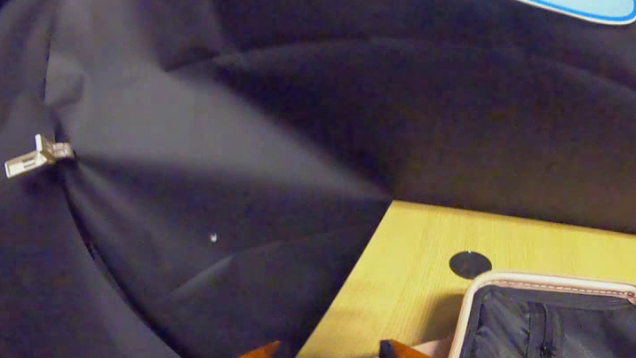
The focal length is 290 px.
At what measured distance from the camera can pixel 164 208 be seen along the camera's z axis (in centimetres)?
35.0

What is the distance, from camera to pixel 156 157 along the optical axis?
336 millimetres

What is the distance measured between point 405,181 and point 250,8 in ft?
1.09

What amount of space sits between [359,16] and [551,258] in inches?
16.06

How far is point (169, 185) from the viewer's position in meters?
0.35

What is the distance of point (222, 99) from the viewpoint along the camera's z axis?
1.151 feet

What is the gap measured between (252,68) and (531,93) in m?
0.32

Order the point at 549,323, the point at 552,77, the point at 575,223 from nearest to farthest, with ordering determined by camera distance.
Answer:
the point at 549,323, the point at 552,77, the point at 575,223

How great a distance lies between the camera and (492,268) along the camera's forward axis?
0.29 m

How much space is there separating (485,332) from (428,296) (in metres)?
0.11

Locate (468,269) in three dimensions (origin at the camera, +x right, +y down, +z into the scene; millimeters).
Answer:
(183, 121, 300)

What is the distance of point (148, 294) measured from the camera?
0.33 meters

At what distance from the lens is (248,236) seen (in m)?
0.42

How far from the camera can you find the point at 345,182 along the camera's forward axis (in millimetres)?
424

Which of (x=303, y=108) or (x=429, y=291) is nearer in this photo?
(x=429, y=291)

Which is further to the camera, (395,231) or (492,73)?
(395,231)

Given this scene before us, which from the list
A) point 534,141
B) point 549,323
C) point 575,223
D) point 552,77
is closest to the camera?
point 549,323

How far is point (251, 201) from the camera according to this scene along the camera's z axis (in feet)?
1.32

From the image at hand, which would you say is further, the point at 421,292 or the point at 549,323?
the point at 421,292

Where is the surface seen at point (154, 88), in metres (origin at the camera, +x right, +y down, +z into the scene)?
(-0.215, -0.142, 0.317)

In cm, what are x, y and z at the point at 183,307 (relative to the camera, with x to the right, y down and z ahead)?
(-20.7, 20.7, 35.4)

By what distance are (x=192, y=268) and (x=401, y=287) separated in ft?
0.96

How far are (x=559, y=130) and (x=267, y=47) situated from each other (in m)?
0.35
